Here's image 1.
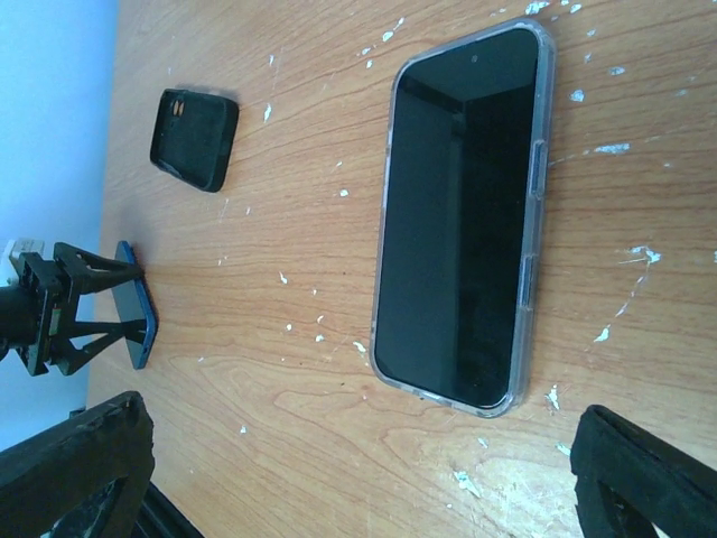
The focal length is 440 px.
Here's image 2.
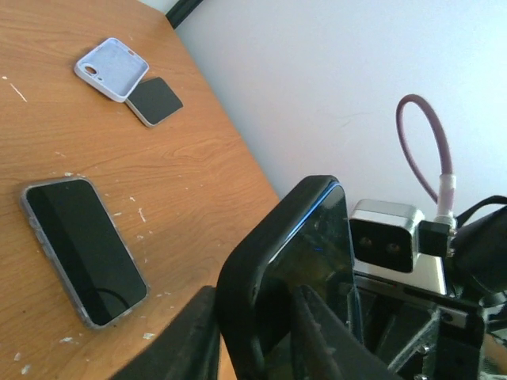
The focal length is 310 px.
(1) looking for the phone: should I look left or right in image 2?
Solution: left
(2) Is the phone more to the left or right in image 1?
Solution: right
